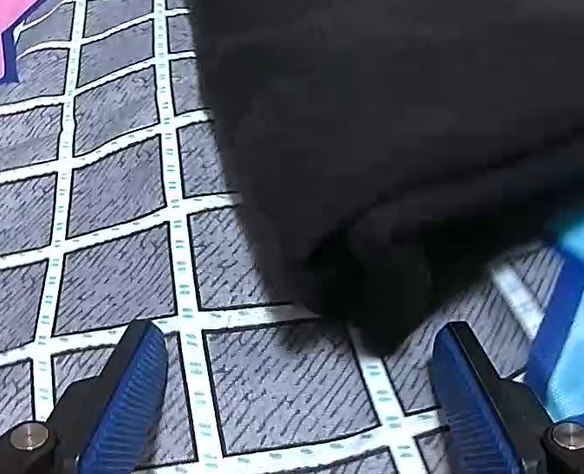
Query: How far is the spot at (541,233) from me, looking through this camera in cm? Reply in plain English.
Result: Estimated at 14.2 centimetres.
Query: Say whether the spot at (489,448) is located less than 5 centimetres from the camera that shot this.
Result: No.
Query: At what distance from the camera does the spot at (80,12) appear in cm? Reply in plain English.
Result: Estimated at 24.2 centimetres.
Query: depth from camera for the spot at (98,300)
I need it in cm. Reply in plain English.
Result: 14.5 centimetres or so.
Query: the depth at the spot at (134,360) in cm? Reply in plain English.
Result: I'd estimate 10.5 centimetres.
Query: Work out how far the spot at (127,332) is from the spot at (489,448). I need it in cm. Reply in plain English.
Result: I'd say 7.9 centimetres.
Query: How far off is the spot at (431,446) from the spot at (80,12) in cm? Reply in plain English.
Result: Best guess: 25.1 centimetres.
